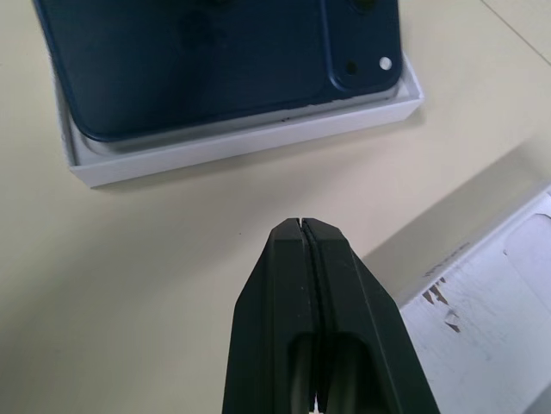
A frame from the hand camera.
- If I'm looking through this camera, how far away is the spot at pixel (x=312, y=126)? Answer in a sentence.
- From the look of it, the spot at pixel (x=312, y=126) is 16.8 centimeters from the camera.
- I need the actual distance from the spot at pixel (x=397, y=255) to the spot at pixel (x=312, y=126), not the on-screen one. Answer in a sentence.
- The distance of the spot at pixel (x=397, y=255) from the spot at pixel (x=312, y=126) is about 7.6 centimeters.
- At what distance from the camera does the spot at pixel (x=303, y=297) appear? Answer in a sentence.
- The photo places the spot at pixel (x=303, y=297) at a depth of 6.3 centimeters.
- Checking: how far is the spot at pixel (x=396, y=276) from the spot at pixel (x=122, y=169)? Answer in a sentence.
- The real-world distance between the spot at pixel (x=396, y=276) and the spot at pixel (x=122, y=169) is approximately 13.5 centimeters.
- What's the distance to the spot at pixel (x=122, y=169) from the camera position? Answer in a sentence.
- The spot at pixel (x=122, y=169) appears at a camera distance of 15.0 centimeters.
